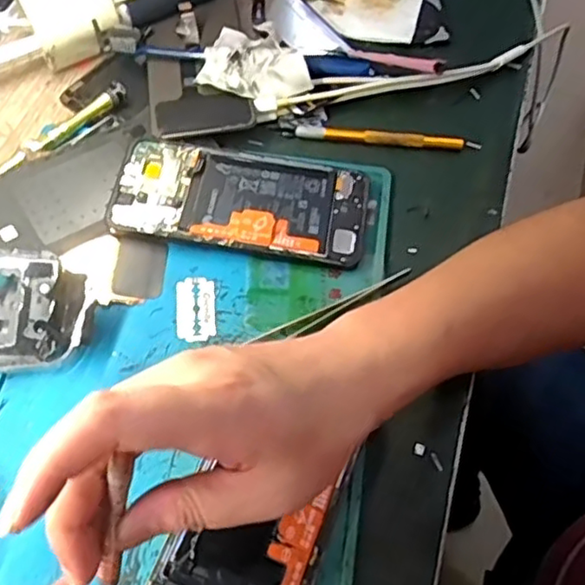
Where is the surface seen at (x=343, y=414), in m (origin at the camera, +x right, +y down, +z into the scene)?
(0.020, 0.048, 0.260)

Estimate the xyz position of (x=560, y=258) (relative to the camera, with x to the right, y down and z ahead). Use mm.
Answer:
(138, -18, 340)

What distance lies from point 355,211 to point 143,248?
0.14 m

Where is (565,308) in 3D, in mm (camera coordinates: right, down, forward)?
(143, 8, 347)

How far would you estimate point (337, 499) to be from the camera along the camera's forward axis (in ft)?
1.11

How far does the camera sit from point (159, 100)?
0.46 meters

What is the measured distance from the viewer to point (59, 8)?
45.8 centimetres

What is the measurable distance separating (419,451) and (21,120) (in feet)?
1.18

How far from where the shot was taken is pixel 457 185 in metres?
0.45

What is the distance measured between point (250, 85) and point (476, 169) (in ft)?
0.56

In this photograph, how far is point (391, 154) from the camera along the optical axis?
1.498ft

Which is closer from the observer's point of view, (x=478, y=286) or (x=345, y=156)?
(x=478, y=286)

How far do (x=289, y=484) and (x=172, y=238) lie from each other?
8.22 inches

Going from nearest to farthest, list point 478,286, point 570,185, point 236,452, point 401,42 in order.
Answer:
point 236,452 < point 478,286 < point 401,42 < point 570,185

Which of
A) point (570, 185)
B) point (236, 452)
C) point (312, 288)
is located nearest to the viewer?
point (236, 452)

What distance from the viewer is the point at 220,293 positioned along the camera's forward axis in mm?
402

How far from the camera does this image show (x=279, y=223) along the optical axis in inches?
16.21

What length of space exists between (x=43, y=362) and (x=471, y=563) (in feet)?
2.85

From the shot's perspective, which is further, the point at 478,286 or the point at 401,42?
the point at 401,42

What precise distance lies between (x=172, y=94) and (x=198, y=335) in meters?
0.19

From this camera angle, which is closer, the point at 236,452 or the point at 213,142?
the point at 236,452

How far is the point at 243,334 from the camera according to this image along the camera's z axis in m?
0.39

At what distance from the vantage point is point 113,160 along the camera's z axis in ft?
1.43
